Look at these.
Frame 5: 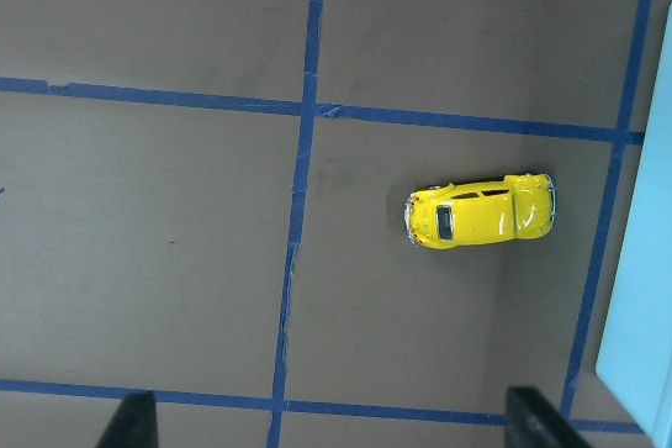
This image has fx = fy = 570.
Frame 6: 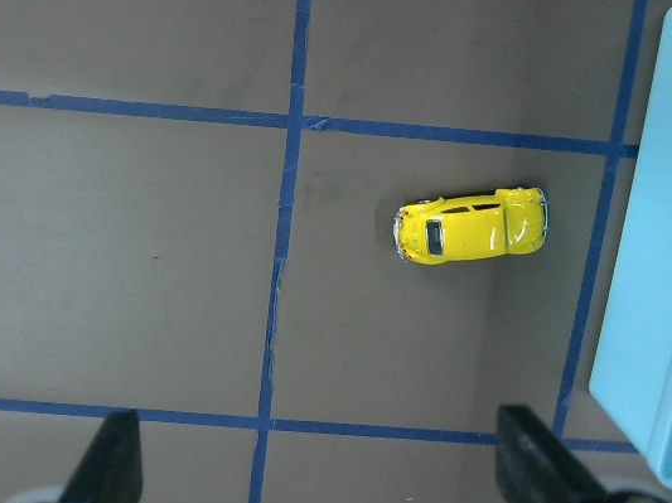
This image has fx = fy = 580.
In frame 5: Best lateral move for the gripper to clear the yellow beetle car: left.
